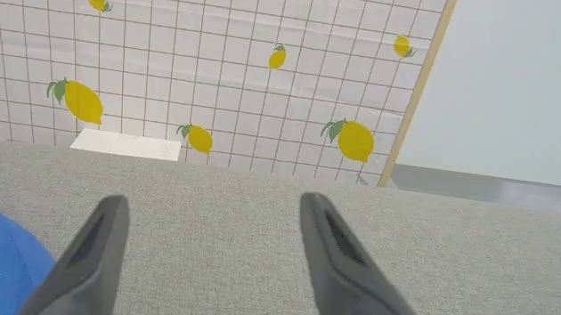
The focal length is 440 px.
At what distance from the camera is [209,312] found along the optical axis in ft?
0.838

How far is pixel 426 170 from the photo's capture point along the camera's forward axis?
4.056ft

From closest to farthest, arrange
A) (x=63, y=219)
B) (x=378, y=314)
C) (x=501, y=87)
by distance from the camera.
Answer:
(x=378, y=314)
(x=63, y=219)
(x=501, y=87)

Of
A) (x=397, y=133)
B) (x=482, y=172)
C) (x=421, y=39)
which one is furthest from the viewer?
(x=482, y=172)

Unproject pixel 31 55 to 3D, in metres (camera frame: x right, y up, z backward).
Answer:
(-0.502, 0.212, -0.809)

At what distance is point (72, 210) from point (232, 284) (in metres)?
0.139

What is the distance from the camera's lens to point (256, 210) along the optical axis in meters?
0.372

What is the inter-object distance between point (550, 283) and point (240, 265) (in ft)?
0.815

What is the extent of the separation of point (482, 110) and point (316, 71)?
49.9 centimetres

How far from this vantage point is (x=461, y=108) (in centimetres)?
115.9

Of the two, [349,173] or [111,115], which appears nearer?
[111,115]

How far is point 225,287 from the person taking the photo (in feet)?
0.910

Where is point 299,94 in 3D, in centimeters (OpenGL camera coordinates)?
(3.5, 13.1, -92.0)

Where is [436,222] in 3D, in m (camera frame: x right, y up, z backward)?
(0.140, -0.060, -0.427)

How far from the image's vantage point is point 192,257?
295 millimetres

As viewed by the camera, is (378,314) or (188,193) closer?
(378,314)

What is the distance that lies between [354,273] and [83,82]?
0.891 meters

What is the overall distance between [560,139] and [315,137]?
0.687 metres

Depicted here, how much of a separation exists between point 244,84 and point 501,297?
655 millimetres

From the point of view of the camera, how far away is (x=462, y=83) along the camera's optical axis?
3.696ft

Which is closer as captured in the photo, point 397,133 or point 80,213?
point 80,213

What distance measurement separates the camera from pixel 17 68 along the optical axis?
815 millimetres

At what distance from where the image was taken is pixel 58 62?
82.3 cm
